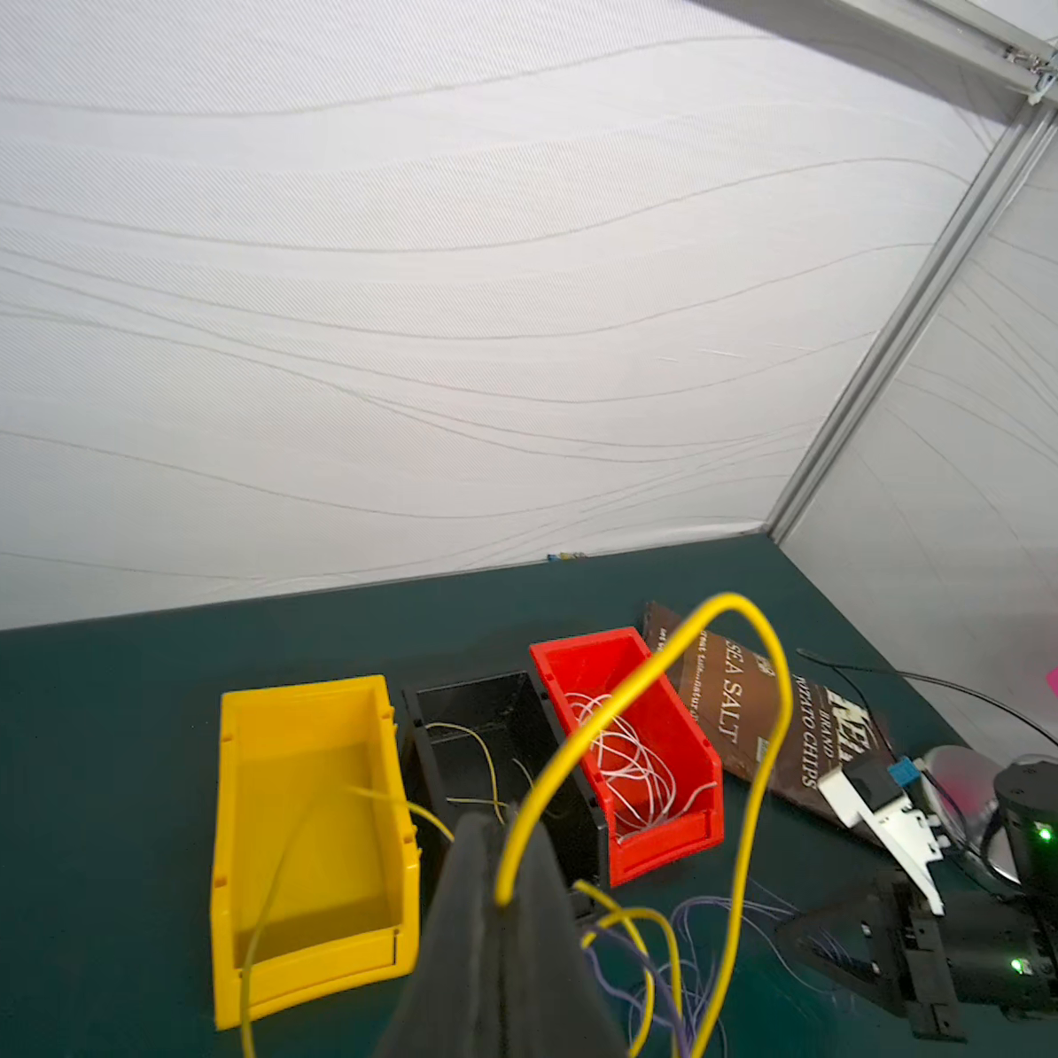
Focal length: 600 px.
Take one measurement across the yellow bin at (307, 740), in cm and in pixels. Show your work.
True span ≈ 12.2 cm
Opposite edges: (215, 857), (417, 846)
Span in pixels = √((417 - 215)² + (857 - 846)²) = 202 px
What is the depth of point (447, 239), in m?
0.478
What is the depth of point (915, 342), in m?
0.762
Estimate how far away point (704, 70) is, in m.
0.472
